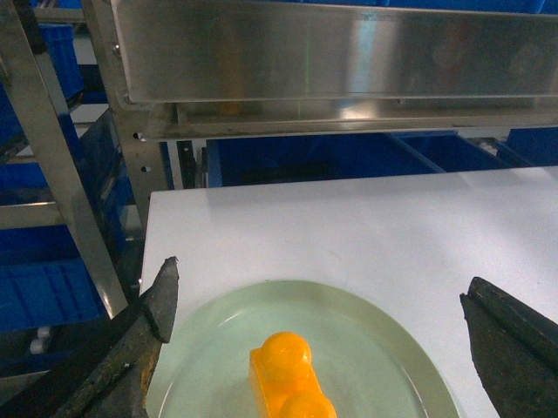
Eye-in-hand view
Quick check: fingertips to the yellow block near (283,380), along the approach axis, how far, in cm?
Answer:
roughly 3.2 centimetres
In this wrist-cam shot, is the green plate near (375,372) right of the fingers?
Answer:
yes
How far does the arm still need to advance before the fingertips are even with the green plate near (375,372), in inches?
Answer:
roughly 2.8 inches
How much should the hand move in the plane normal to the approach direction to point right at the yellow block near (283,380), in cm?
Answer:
left by 0.9 centimetres, then down by 8.7 centimetres
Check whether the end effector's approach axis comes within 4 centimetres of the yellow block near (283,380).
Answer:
no
